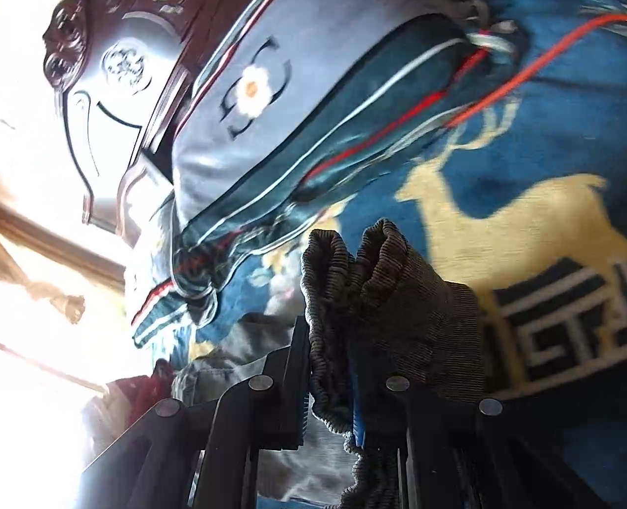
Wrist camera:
Is the pants near (396, 291) farther from the camera than the blue deer-patterned blanket near (548, 164)?
A) Yes
B) No
=> B) No
How far back from the lens is the spot at (338, 226)?
A) 0.349 m
B) 0.562 m
=> A) 0.349 m
Is the spot at (355, 24) nearer than 0.49 m to the camera or not?
A) No
B) Yes
=> B) Yes
Could you estimate how much farther the spot at (191, 195) is from the camera than the spot at (337, 475)?
A) 1.363 m
B) 0.176 m
C) 0.348 m
D) 0.688 m
=> C) 0.348 m
In this picture, how far from the camera is the spot at (311, 132)?
A) 0.368 m
B) 0.768 m
=> A) 0.368 m
Which of the two, the spot at (230, 136) or the spot at (332, 183), is further from the camera?
A) the spot at (332, 183)
B) the spot at (230, 136)
=> B) the spot at (230, 136)
How far is it from the blue deer-patterned blanket near (548, 164) over to the pants near (396, 291)?
A) 0.160 m
B) 0.087 m
=> A) 0.160 m
